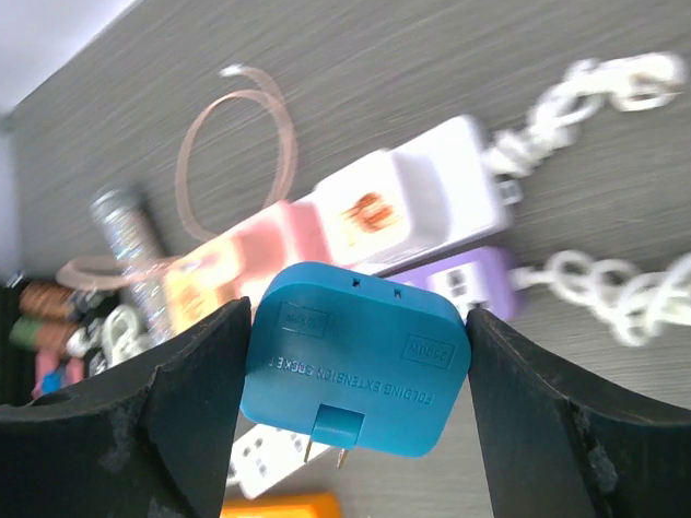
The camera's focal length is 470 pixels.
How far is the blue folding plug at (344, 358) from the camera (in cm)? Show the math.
True size ≈ 6.4 cm
Edges: (251, 334), (459, 389)
Size in pixels = sqrt((459 - 251)^2 + (389 - 334)^2) = 215 px
Depth = focal length * true size / size in pixels = 470 * 6.4 / 215 = 14.0 cm
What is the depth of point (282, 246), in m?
0.307
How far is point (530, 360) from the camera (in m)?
0.098
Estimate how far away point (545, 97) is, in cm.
30.7
